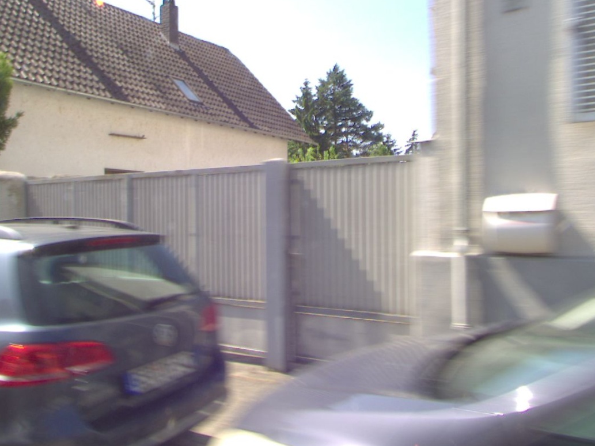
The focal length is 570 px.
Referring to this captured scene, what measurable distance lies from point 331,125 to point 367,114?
5.33 meters

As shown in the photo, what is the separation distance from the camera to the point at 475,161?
13.9ft

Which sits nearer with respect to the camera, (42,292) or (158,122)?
(42,292)

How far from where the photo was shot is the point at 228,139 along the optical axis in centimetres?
1964

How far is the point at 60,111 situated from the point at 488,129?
40.0 feet

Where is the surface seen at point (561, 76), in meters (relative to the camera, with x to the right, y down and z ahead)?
(1.75, -0.94, 3.92)

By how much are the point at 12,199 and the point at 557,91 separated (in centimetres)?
639

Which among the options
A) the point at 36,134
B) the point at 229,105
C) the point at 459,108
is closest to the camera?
the point at 459,108

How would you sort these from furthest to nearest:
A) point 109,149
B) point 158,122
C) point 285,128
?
point 285,128 → point 158,122 → point 109,149

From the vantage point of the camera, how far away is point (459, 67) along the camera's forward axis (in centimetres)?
422

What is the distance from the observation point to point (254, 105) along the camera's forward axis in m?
22.3

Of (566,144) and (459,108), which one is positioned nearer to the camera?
(566,144)

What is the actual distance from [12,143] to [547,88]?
39.3 feet

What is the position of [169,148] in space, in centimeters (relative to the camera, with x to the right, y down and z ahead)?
(-394, -218, 1703)

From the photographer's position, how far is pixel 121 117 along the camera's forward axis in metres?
15.4

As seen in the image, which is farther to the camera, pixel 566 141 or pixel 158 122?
pixel 158 122

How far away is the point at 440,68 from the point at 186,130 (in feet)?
46.9

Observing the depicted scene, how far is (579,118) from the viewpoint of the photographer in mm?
3794

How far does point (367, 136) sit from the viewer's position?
258 ft

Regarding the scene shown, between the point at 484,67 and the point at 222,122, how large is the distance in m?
14.8

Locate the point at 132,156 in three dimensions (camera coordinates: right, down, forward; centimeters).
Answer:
(-469, -182, 1576)

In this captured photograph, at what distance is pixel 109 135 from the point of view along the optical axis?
15.1 m

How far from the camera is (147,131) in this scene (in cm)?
1625
